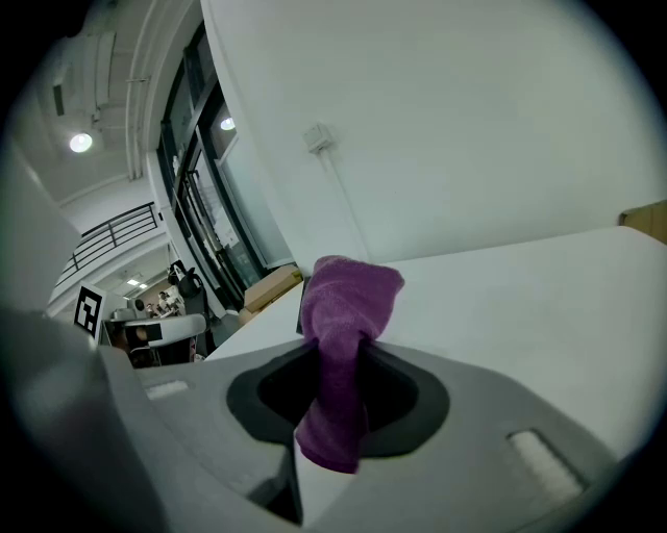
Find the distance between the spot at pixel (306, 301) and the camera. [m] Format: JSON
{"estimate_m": 0.107}
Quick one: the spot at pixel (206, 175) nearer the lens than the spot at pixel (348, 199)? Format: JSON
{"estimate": false}
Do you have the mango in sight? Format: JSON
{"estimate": false}
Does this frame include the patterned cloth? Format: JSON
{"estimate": false}
